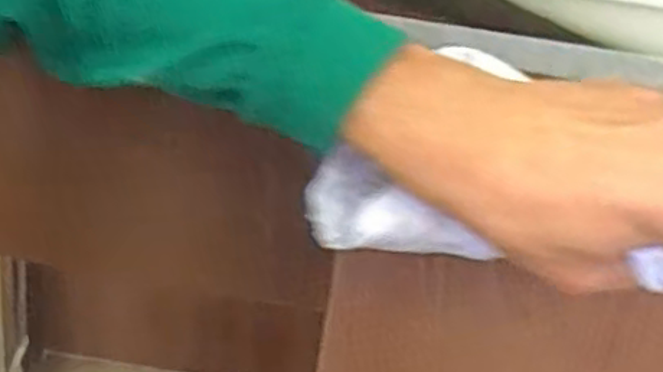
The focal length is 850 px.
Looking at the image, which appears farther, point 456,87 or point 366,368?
point 366,368

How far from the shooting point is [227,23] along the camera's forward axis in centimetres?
31.1

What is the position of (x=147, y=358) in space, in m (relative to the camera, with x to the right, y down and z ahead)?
(-0.288, 0.270, 1.337)

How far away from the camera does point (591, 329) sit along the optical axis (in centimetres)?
39.5

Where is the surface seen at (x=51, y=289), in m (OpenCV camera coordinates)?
(-0.431, 0.159, 1.322)

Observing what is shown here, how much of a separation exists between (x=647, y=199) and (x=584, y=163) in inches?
0.96

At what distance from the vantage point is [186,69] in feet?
1.061

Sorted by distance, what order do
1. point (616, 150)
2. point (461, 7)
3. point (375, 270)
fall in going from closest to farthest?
point (616, 150)
point (375, 270)
point (461, 7)

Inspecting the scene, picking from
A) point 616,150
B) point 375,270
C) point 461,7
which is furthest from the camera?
point 461,7

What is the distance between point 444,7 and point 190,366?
1.016 meters

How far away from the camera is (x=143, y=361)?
134.1 cm

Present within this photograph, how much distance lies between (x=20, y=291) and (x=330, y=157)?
1.046m

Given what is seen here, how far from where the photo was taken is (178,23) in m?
0.318

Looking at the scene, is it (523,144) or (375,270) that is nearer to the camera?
(523,144)

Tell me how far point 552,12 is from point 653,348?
0.557 feet

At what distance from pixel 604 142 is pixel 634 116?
19 millimetres

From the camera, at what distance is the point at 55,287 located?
131.9 centimetres

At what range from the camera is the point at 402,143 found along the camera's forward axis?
0.981ft

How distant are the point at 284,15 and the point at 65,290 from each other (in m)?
1.103

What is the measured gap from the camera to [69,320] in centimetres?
133.3

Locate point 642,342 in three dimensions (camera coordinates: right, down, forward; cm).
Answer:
(14.7, 7.4, 39.6)

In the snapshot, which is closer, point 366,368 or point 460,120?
point 460,120

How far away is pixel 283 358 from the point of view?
1.323 m
